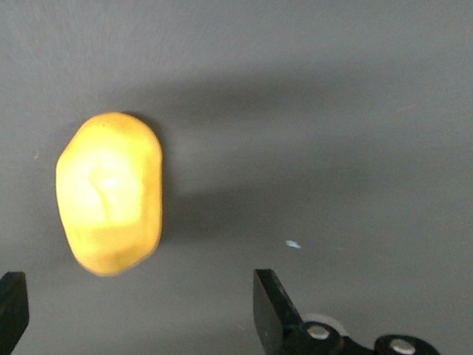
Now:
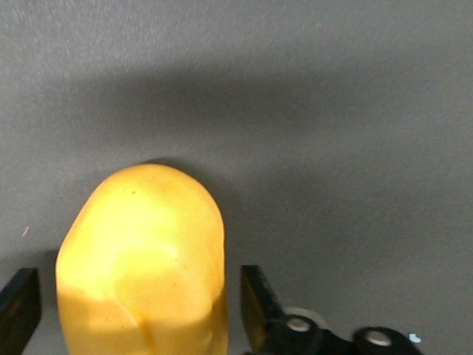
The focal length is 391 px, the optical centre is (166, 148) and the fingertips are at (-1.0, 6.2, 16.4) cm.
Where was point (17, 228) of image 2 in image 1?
[30, 154]
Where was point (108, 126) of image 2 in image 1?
[93, 90]
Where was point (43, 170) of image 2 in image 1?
[50, 117]
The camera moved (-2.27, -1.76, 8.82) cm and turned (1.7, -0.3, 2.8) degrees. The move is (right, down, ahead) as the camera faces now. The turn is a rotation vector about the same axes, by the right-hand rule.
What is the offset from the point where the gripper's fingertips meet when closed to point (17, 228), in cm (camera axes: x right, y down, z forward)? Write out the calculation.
In image 1: (30, 154)
Lens distortion: small
With the camera's turn undone = (30, 154) rotated by (-1.7, 0.3, -2.8) degrees = (33, 172)
Disparity in y = 172 - 228 = -56 px
Pixels from centre = 172 - 148 = 24 px
Depth = (focal length * move down - pixels from centre * move ahead) / disparity = (391 * (-1.76) - 24 * 8.82) / (-56) = (-688.16 - 211.68) / (-56) = -899.84 / (-56) = 16.1 cm
Right of the camera = (x - centre x) * depth / focal length = (17 - 166) * 16.1 / 391 = -6.1 cm
Down from the camera = (y - centre y) * depth / focal length = (228 - 148) * 16.1 / 391 = 3.3 cm
From the fingertips = (right, down, depth) - fingertips = (-6.1, 3.3, 16.1) - (-1.0, 6.2, 16.4) = (-5.1, -2.9, -0.3) cm
Between the fingers? no
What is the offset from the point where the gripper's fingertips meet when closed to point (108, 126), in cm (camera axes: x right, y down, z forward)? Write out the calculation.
In image 1: (93, 90)
Lens distortion: small
With the camera's turn undone = (93, 90) rotated by (-1.7, 0.3, -2.8) degrees = (93, 105)
Disparity in y = 105 - 126 = -21 px
Pixels from centre = 105 - 148 = -43 px
Depth = (focal length * move down - pixels from centre * move ahead) / disparity = (391 * (-1.76) - (-43) * 8.82) / (-21) = (-688.16 - (-379.26)) / (-21) = -308.9 / (-21) = 14.7 cm
Right of the camera = (x - centre x) * depth / focal length = (108 - 166) * 14.7 / 391 = -2.2 cm
Down from the camera = (y - centre y) * depth / focal length = (126 - 148) * 14.7 / 391 = -0.8 cm
From the fingertips = (right, down, depth) - fingertips = (-2.2, -0.8, 14.7) - (-1.0, 6.2, 16.4) = (-1.2, -7.0, -1.7) cm
Between the fingers? no
